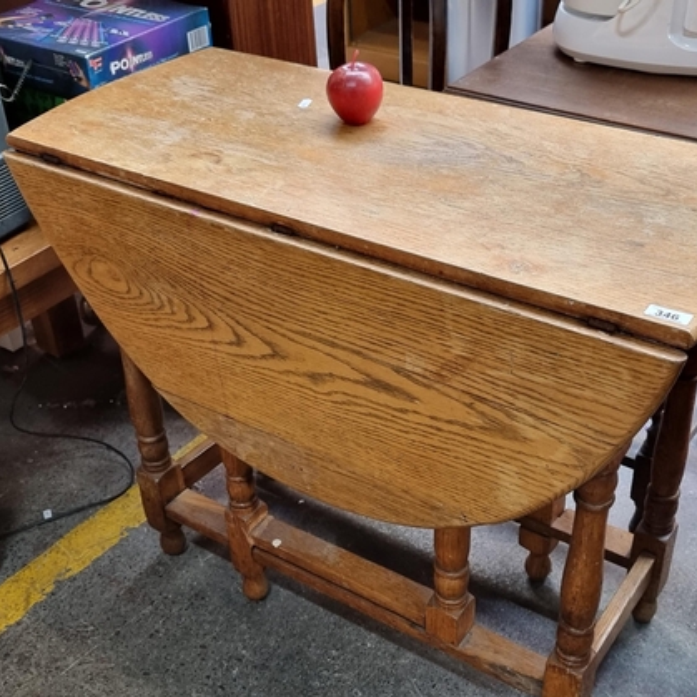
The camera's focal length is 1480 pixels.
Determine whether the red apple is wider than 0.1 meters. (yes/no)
No
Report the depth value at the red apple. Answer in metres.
1.89 meters
